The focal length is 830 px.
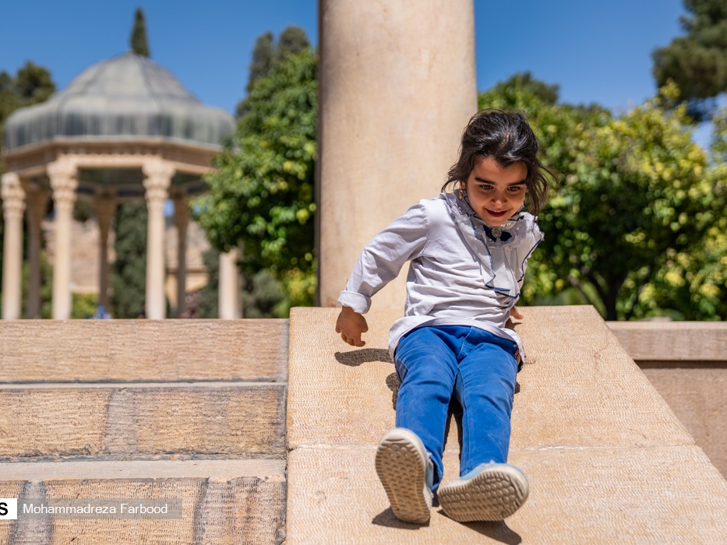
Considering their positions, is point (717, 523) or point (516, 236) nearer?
point (717, 523)

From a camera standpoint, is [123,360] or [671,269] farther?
[671,269]

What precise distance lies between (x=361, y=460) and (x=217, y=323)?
4.19 ft

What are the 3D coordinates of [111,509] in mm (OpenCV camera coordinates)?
(-760, 716, 2508)

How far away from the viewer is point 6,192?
18.0 m

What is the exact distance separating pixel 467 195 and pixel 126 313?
27341 mm

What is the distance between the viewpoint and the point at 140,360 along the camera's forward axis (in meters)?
3.51

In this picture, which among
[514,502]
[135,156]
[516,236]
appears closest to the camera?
[514,502]

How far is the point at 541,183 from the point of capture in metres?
3.02

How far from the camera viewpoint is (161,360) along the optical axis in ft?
11.5

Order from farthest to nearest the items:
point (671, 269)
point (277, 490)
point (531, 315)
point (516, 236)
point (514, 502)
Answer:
point (671, 269) → point (531, 315) → point (516, 236) → point (277, 490) → point (514, 502)

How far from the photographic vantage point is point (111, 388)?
3.12 meters

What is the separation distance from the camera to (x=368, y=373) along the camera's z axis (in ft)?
10.1

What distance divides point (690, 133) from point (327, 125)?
9.20 m

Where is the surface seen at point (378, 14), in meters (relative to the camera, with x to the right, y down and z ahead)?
(0.08, -1.40, 4.51)

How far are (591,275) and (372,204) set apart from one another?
25.3 ft

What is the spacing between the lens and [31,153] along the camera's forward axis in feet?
56.0

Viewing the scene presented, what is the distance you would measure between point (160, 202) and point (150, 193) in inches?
10.1

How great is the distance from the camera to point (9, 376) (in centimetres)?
347

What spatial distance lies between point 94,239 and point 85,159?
28.9 metres

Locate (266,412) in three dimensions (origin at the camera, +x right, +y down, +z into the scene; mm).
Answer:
(-359, 519, 3082)

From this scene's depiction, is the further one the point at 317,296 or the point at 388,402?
the point at 317,296

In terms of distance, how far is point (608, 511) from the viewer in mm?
2354
